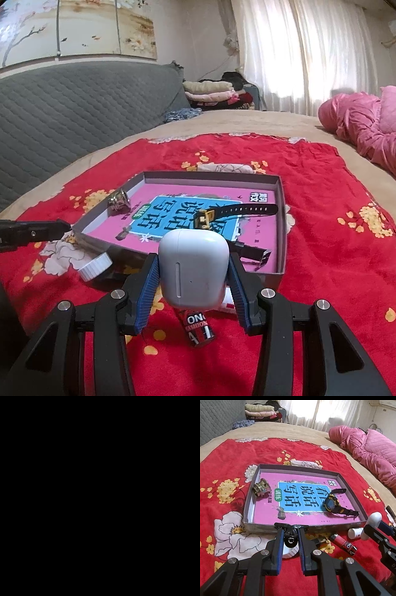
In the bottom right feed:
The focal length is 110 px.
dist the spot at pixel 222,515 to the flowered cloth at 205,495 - 10.4 cm.
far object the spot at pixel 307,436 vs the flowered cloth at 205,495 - The spot at pixel 307,436.
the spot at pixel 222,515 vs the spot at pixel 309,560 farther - The spot at pixel 222,515.
